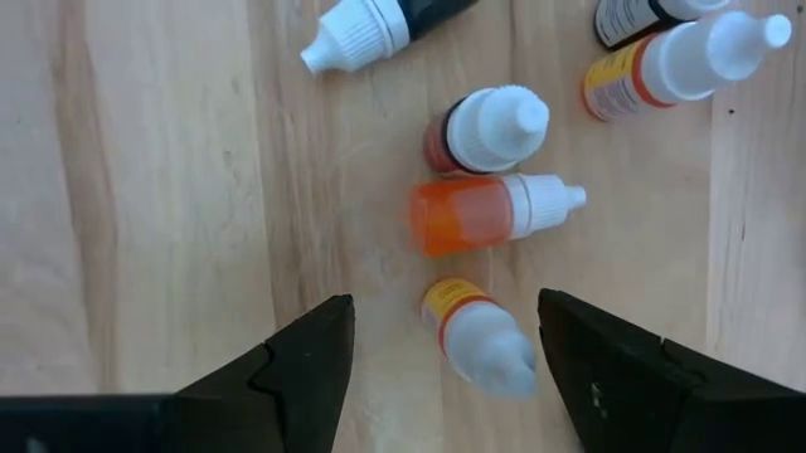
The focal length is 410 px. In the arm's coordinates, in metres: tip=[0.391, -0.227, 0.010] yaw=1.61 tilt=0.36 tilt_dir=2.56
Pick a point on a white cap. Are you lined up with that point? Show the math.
White cap: pixel (479, 332)
Where the gripper would land: (443, 301)
Gap right in the picture ≈ 0.001 m
Gap up in the picture ≈ -0.001 m
Picture right, in the arm's axes = (cos(yaw), sin(yaw)) = (cos(1.61), sin(1.61)) = (-0.039, 0.999)
Picture up, in the arm's axes = (-sin(yaw), cos(yaw)) = (-0.999, -0.039)
Move = gap right · picture right + gap up · picture up = 0.001 · (-0.039, 0.999) + (-0.001) · (-0.999, -0.039) = (0.001, 0.001) m
Goal = tip + move = (0.391, -0.227) + (0.001, 0.001) = (0.392, -0.226) m
Length of the move = √(0.001² + 0.001²) = 0.001 m
Lined up (within 0.02 m)? 0.001 < 0.02, so yes
